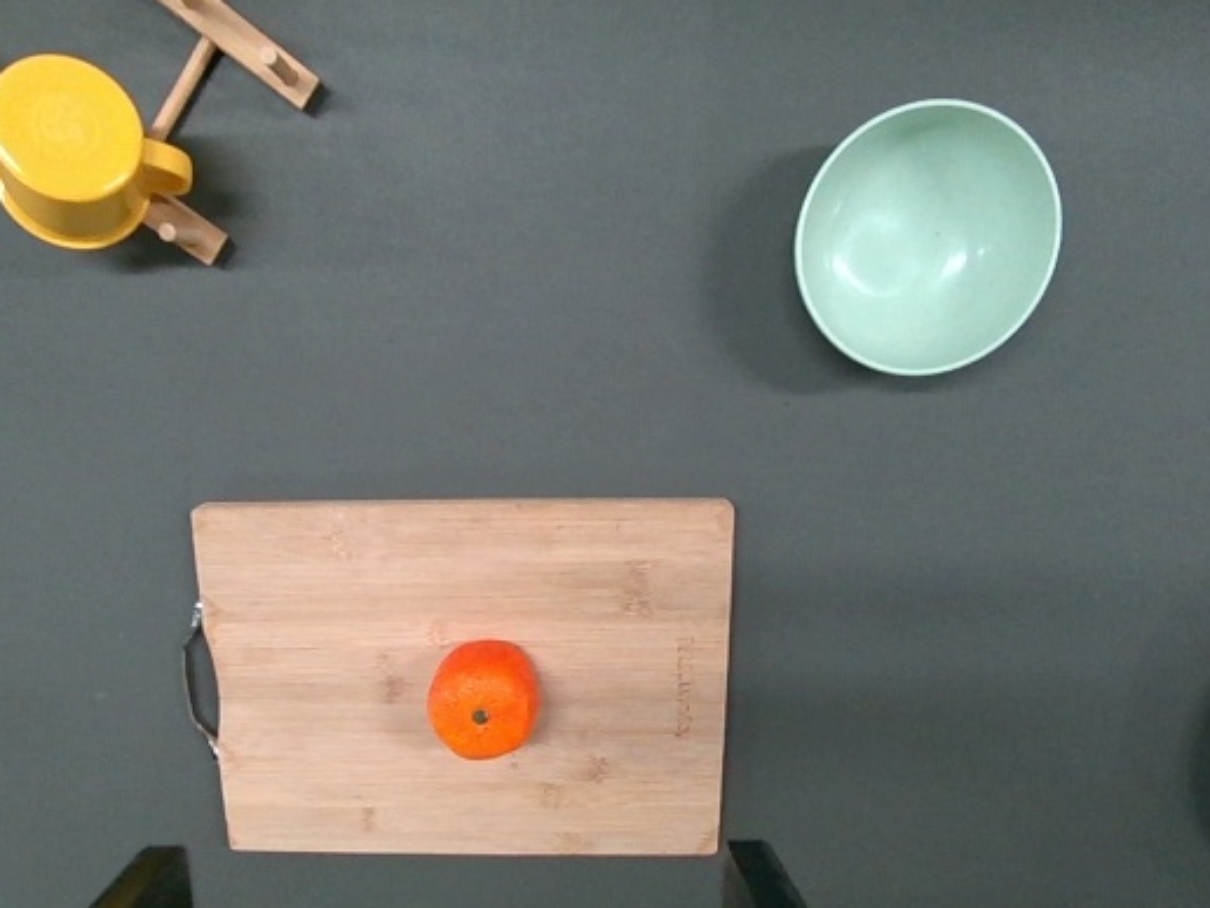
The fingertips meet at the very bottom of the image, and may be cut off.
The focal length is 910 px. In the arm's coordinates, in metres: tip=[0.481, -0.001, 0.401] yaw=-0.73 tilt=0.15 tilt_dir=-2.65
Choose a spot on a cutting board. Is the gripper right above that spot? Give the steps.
Cutting board: pixel (336, 601)
Spot straight below the gripper: (533, 512)
Gap right in the image: about -0.124 m
Gap up in the image: about -0.055 m
Image right, in the arm's axes = (cos(yaw), sin(yaw)) = (cos(-0.73), sin(-0.73)) = (0.745, -0.667)
Image up, in the arm's axes = (-sin(yaw), cos(yaw)) = (0.667, 0.745)
Move = gap right * image right + gap up * image up = -0.124 * (0.745, -0.667) + (-0.055) * (0.667, 0.745) = (-0.129, 0.042) m
New position = tip + move = (0.481, -0.001) + (-0.129, 0.042) = (0.352, 0.041) m
Distance to move = sqrt((-0.129)^2 + 0.042^2) = 0.136 m
Lined up (within 0.02 m)? 0.136 >= 0.02, so no
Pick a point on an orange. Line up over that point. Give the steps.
Orange: pixel (481, 695)
Spot straight below the gripper: (533, 512)
Gap right in the image: about -0.029 m
Gap up in the image: about -0.096 m
Image right, in the arm's axes = (cos(yaw), sin(yaw)) = (cos(-0.73), sin(-0.73)) = (0.745, -0.667)
Image up, in the arm's axes = (-sin(yaw), cos(yaw)) = (0.667, 0.745)
Move = gap right * image right + gap up * image up = -0.029 * (0.745, -0.667) + (-0.096) * (0.667, 0.745) = (-0.086, -0.052) m
New position = tip + move = (0.481, -0.001) + (-0.086, -0.052) = (0.395, -0.053) m
Distance to move = sqrt((-0.086)^2 + (-0.052)^2) = 0.100 m
Lined up before moving (within 0.02 m)? 0.100 >= 0.02, so no
